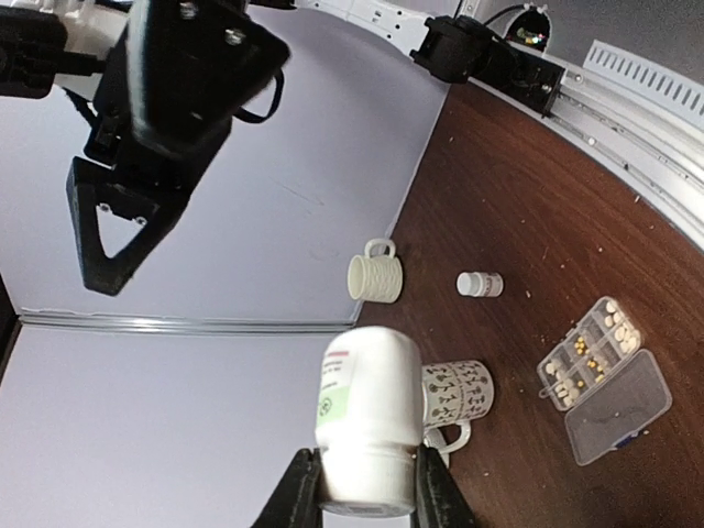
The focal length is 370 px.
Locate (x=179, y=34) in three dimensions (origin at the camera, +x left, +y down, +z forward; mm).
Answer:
(60, -79, 95)

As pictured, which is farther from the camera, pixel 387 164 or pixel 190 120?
pixel 387 164

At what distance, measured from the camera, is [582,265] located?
0.360m

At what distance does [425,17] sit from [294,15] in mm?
265

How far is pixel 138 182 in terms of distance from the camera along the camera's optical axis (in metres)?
0.156

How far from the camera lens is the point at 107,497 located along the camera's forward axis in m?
0.527

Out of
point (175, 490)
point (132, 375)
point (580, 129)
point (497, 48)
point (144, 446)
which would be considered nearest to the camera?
point (580, 129)

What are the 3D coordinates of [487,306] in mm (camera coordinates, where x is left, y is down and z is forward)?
(-179, 45, 506)

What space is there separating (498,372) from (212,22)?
0.496m

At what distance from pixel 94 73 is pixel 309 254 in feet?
2.435

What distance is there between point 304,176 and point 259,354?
0.472 meters

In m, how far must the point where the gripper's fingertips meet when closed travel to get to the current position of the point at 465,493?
0.538

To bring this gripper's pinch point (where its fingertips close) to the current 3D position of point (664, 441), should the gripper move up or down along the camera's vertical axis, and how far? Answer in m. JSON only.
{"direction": "down", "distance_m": 0.104}

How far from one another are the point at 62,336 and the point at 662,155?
1.221 metres

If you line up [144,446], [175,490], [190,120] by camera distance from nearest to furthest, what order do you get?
[190,120] → [175,490] → [144,446]

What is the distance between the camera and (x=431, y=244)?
652 mm

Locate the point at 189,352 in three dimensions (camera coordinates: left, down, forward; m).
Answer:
(0.438, 0.198, 0.858)

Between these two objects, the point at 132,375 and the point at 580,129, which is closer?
the point at 580,129

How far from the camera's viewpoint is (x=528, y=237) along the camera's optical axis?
43.9 cm

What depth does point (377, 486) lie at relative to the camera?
0.074 meters

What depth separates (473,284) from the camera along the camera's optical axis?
46.0cm

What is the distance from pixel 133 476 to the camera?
0.583m

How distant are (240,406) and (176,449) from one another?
185 mm

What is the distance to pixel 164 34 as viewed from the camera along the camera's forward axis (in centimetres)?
9.0

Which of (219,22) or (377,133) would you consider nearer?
(219,22)

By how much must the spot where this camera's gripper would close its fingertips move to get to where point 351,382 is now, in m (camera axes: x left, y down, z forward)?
(0.004, -0.025, -0.001)

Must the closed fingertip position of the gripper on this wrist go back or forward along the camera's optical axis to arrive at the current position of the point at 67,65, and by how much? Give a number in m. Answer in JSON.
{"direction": "forward", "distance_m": 0.021}
